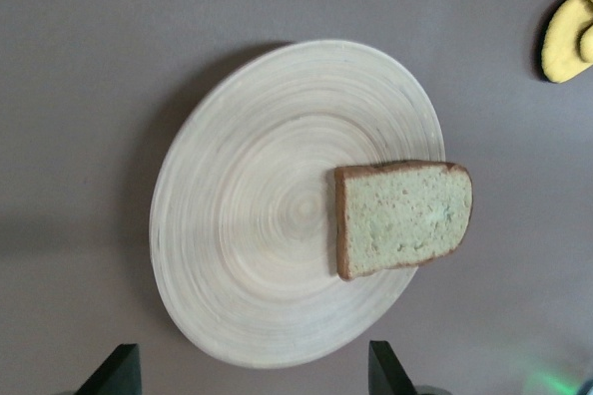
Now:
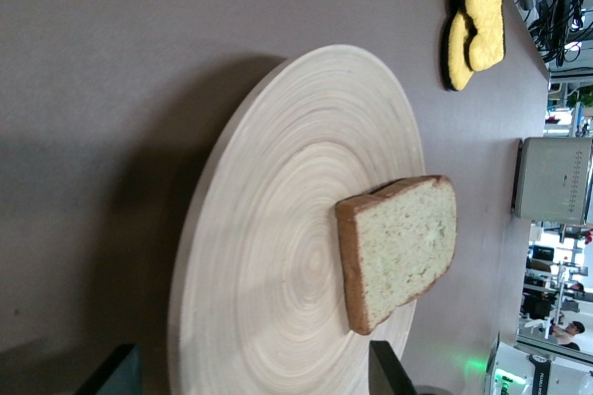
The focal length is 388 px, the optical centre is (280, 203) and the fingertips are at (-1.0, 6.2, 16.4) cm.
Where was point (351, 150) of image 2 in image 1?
[358, 126]
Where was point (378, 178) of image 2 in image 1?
[390, 154]
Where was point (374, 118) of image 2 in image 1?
[384, 101]
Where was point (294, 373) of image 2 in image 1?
[269, 284]
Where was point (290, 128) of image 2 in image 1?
[279, 100]
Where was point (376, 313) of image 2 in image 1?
[359, 267]
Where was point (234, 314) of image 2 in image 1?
[214, 223]
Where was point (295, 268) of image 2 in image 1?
[282, 208]
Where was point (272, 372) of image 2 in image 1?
[247, 275]
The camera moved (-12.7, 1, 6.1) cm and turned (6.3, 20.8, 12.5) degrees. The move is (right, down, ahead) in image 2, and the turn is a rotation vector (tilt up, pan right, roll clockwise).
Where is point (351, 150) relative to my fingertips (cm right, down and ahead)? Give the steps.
Match in image 1: (358, 126)
Lens distortion: small
Without the rotation = (358, 126) rotated by (-6.3, -20.8, -12.5) degrees = (203, 170)
Disparity in x = 203 - 351 = -148 px
Pixels from centre = 203 - 280 = -77 px
Depth = (focal length * move right - pixels from centre * move ahead) / disparity = (388 * (-12.7) - (-77) * 6.1) / (-148) = (-4927.6 - (-469.7)) / (-148) = -4457.9 / (-148) = 30.1 cm
Right of the camera = (x - centre x) * depth / focal length = (351 - 280) * 30.1 / 388 = 5.5 cm
Down from the camera = (y - centre y) * depth / focal length = (150 - 203) * 30.1 / 388 = -4.1 cm
Offset = (right, down, depth) - fingertips = (5.5, -4.1, 30.1) - (-1.0, 6.2, 16.4) = (6.5, -10.3, 13.7) cm
If I closed now, would that point be between the fingertips? no
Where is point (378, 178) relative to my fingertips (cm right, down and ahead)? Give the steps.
Match in image 1: (390, 154)
Lens distortion: small
Without the rotation = (390, 154) rotated by (-6.3, -20.8, -12.5) degrees = (239, 191)
Disparity in x = 239 - 378 = -139 px
Pixels from centre = 239 - 280 = -41 px
Depth = (focal length * move right - pixels from centre * move ahead) / disparity = (388 * (-12.7) - (-41) * 6.1) / (-139) = (-4927.6 - (-250.1)) / (-139) = -4677.5 / (-139) = 33.7 cm
Right of the camera = (x - centre x) * depth / focal length = (378 - 280) * 33.7 / 388 = 8.5 cm
Down from the camera = (y - centre y) * depth / focal length = (178 - 203) * 33.7 / 388 = -2.2 cm
Offset = (right, down, depth) - fingertips = (8.5, -2.2, 33.7) - (-1.0, 6.2, 16.4) = (9.5, -8.4, 17.3) cm
If I closed now, would that point be between the fingertips? no
